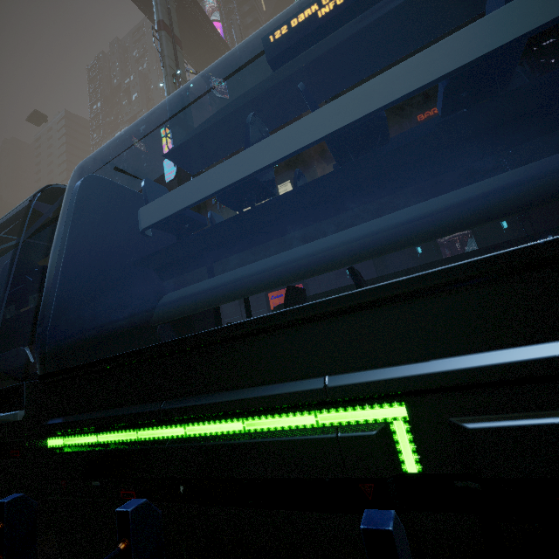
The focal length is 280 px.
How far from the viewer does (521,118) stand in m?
2.11

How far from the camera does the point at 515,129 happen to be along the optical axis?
7.05ft

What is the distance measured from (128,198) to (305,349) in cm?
395

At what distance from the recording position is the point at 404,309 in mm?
1467

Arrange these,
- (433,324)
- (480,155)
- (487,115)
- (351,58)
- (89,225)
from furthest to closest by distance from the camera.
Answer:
(89,225) > (351,58) > (480,155) > (487,115) > (433,324)

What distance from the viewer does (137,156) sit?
203 ft

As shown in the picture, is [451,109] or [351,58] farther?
[351,58]

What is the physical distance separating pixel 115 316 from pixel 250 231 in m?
2.09

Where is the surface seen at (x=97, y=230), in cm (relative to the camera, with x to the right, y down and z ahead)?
(-240, -65, 368)

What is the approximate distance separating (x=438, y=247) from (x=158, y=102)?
69.3 m

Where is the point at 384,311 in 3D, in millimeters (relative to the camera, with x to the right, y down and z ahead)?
(568, 172, 1509)

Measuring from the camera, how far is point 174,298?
2.46 m

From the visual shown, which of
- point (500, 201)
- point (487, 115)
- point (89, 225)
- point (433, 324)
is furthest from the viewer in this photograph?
point (89, 225)

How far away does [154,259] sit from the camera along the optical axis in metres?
3.36

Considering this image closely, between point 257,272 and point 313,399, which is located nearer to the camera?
point 313,399

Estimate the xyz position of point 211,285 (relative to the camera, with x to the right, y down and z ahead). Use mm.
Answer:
(-556, 47, 2297)

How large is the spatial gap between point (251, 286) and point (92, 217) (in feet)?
9.37

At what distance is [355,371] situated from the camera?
5.07 feet

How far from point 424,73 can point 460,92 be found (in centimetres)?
58

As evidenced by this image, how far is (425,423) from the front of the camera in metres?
1.38

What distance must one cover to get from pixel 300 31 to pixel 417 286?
7.20 feet

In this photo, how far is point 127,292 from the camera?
12.5ft

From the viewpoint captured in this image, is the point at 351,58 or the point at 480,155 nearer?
the point at 480,155
